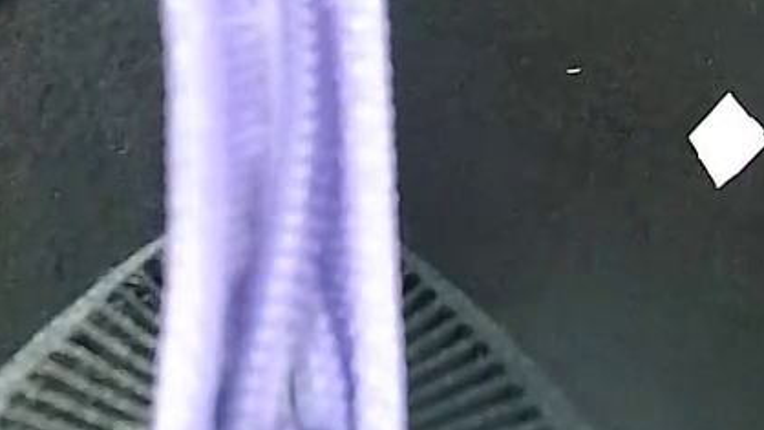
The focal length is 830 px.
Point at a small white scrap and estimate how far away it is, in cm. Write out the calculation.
Position in the image: (728, 138)
Endpoints: (703, 161), (750, 116)
Span in pixels = √((750 − 703)² + (161 − 116)²) = 65 px
True span ≈ 2.1 cm
Depth = focal length × true span ÷ span in pixels = 830 × 2.1 ÷ 65 = 26.8 cm
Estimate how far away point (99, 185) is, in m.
0.250
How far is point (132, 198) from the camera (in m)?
0.251
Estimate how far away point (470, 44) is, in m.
0.259
